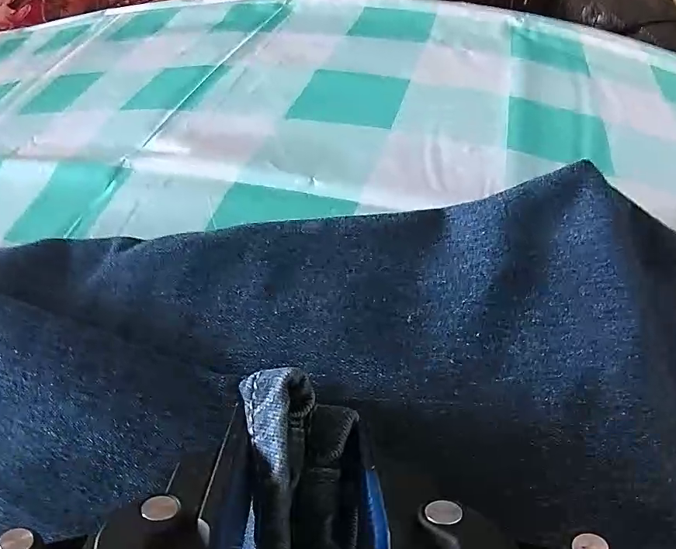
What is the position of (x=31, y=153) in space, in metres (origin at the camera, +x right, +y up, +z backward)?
(-0.186, 0.077, -0.244)

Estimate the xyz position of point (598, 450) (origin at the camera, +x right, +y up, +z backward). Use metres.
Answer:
(0.067, -0.044, -0.104)

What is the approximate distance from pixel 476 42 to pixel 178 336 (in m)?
0.270

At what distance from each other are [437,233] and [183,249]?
3.37 inches

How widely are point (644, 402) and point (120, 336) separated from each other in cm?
15.6

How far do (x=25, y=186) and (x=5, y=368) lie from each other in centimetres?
13.6

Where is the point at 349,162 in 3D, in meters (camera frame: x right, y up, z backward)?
(0.005, 0.049, -0.208)

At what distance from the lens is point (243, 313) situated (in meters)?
0.142

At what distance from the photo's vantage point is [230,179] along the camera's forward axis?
205 millimetres

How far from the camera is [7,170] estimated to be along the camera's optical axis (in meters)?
0.235

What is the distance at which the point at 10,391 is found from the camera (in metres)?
0.127

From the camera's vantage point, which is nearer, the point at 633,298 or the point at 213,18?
the point at 633,298

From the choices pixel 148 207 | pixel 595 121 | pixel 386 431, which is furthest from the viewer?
pixel 595 121

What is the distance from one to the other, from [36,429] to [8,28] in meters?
0.777

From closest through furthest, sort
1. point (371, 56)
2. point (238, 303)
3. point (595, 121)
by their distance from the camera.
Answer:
point (238, 303) → point (595, 121) → point (371, 56)

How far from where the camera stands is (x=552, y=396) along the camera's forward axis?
0.376ft

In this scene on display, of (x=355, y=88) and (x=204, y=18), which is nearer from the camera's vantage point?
(x=355, y=88)

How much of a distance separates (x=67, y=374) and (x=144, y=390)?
2.9 centimetres

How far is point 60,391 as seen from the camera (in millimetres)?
128

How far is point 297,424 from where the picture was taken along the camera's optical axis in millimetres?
105

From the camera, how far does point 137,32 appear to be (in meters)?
0.349

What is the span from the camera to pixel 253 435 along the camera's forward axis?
103mm
